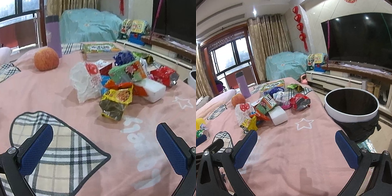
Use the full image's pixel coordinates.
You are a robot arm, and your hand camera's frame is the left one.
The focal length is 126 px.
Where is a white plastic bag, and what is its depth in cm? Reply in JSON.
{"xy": [85, 80], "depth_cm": 26.5}
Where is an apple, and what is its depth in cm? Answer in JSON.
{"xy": [46, 59], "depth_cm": 39.4}
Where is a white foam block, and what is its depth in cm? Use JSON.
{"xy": [152, 90], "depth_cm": 25.9}
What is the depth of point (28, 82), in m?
0.333
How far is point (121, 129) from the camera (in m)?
0.208
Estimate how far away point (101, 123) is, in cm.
21.9
